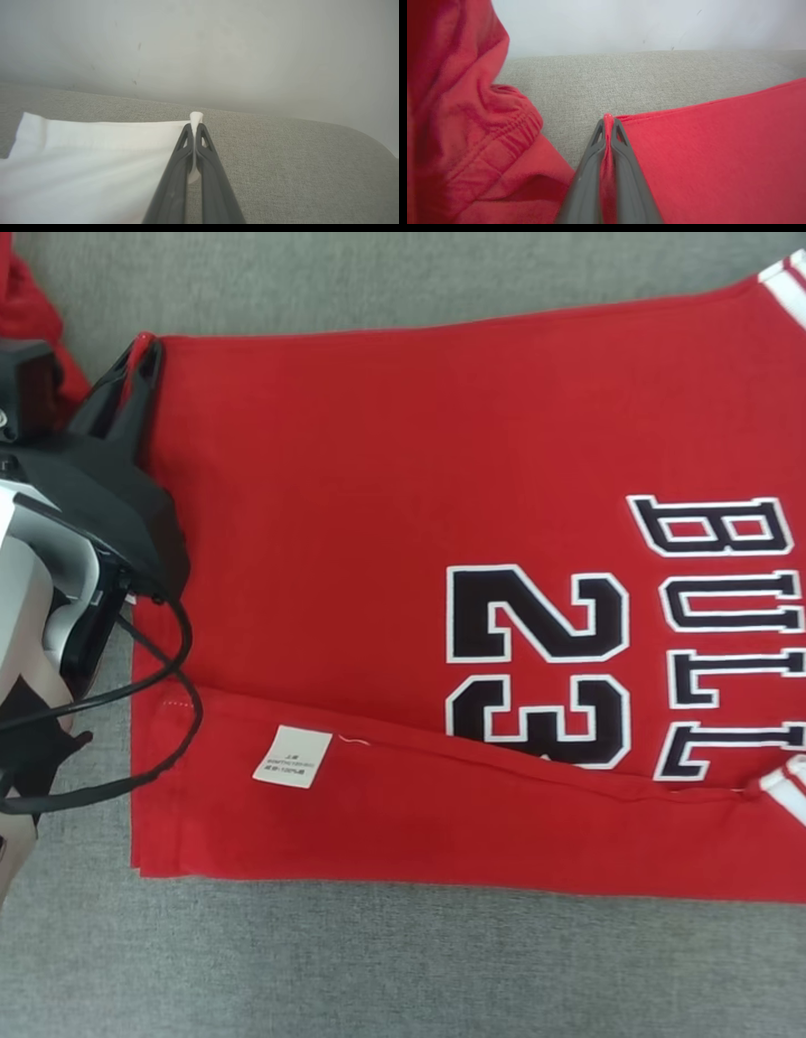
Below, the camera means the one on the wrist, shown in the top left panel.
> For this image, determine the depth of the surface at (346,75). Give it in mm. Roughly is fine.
267mm
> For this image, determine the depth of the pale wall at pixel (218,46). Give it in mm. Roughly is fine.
258mm
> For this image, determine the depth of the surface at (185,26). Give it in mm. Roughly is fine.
239mm
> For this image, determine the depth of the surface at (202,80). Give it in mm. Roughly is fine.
316mm
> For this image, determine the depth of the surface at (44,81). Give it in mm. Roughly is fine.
376mm
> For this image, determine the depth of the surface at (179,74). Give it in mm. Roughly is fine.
311mm
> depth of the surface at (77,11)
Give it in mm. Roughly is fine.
237mm
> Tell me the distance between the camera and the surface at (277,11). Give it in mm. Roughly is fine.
207mm
